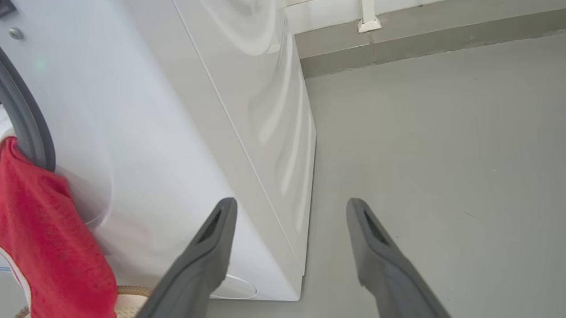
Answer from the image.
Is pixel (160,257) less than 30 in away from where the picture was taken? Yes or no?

Yes.

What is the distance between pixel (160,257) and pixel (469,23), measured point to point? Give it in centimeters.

Around 97 cm.

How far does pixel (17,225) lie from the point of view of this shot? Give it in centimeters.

Around 28 cm.

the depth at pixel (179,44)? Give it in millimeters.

Around 185 mm.

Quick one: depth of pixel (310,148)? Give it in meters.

Around 0.60 m.

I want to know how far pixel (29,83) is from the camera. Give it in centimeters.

Around 21 cm.

